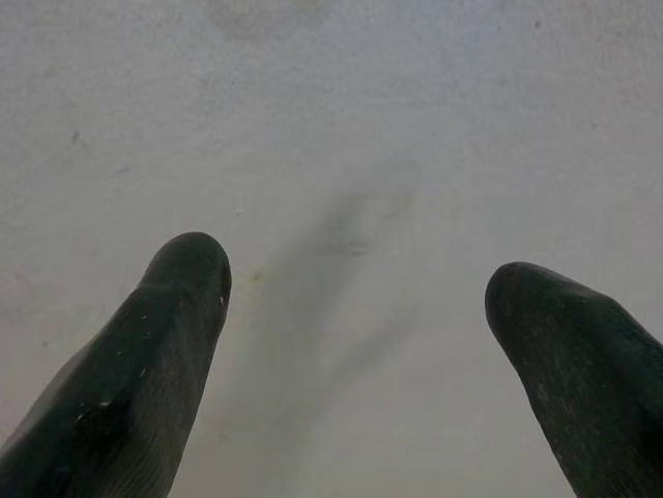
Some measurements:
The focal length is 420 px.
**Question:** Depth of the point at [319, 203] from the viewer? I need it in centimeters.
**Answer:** 27.3 cm

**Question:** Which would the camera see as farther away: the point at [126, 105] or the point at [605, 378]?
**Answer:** The point at [126, 105]

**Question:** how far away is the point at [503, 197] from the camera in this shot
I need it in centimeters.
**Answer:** 26.8 cm

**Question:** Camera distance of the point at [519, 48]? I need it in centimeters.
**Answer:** 21.4 cm

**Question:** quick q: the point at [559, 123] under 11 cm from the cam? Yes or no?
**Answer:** No

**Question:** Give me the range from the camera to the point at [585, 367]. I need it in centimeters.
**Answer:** 6.9 cm

